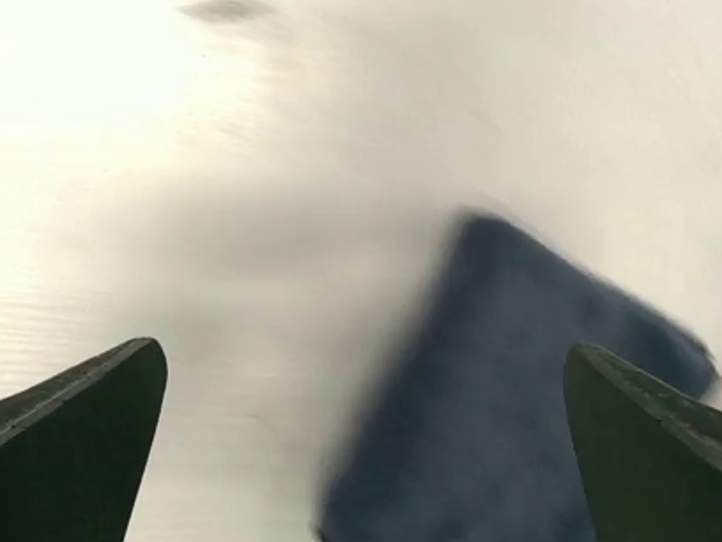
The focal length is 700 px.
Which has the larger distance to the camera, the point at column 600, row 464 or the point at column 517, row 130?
the point at column 517, row 130
